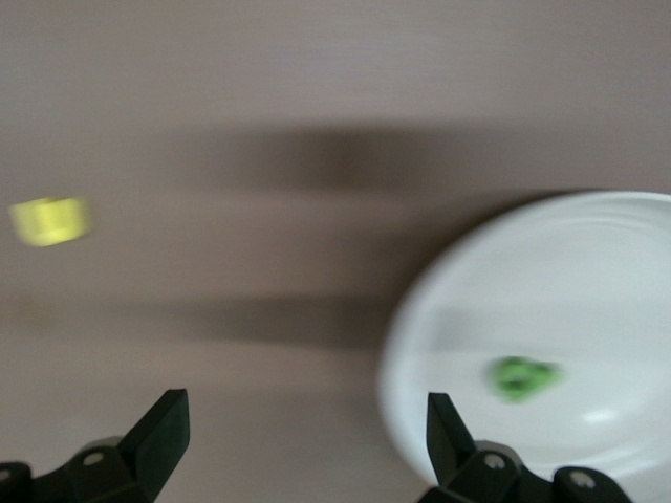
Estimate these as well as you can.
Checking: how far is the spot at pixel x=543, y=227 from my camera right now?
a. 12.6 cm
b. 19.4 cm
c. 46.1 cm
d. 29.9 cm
b.
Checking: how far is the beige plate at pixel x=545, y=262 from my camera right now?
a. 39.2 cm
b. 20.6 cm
b.
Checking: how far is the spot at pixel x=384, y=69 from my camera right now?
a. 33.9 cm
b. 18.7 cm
b.
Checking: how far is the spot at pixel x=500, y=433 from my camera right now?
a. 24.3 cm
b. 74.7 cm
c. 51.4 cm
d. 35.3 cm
a.
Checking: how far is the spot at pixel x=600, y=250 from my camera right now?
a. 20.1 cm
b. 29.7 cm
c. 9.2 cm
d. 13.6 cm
a.
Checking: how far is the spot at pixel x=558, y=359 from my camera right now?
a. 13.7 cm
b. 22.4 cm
b.
